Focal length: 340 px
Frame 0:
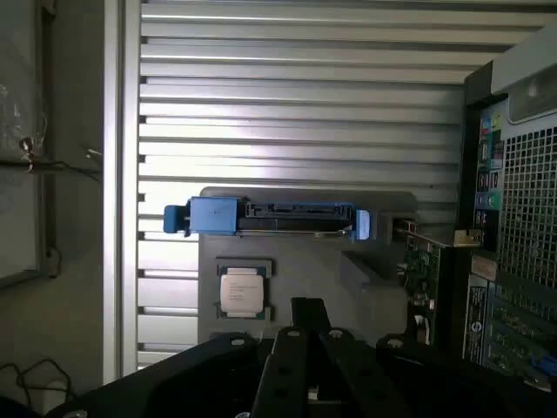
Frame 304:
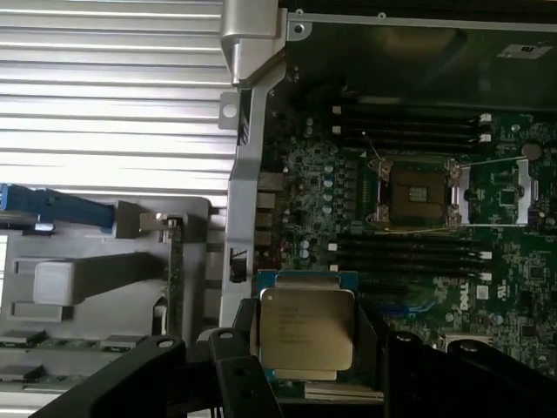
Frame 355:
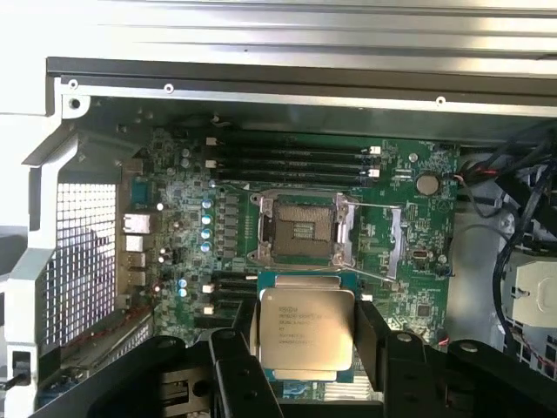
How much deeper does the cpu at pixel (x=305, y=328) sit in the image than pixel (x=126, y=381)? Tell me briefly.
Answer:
Roughly 6.0 cm.
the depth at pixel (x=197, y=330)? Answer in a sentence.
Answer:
I'd estimate 34.0 cm.
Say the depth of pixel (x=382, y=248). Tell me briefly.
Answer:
Close to 32.9 cm.
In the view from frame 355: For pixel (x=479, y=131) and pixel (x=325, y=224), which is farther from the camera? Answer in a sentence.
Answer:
It's pixel (x=325, y=224).
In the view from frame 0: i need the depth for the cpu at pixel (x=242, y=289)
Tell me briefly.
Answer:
Roughly 33.5 cm.
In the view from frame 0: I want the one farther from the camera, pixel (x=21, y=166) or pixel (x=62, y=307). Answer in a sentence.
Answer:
Pixel (x=62, y=307) is the farther one.
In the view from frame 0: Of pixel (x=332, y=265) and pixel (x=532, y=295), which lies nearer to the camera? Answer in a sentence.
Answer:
That's pixel (x=532, y=295).
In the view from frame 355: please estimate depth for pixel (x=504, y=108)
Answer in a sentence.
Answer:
It's 17.3 cm away.
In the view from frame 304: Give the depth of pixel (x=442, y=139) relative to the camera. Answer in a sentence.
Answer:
Pixel (x=442, y=139) sits about 35.1 cm away.
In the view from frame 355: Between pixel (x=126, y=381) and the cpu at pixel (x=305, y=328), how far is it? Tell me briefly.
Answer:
roughly 7.7 cm
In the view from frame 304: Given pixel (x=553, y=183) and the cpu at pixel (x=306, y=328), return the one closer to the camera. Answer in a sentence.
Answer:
The cpu at pixel (x=306, y=328) is nearer.
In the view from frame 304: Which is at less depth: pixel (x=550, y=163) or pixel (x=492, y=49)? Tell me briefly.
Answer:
Pixel (x=492, y=49), it seems.
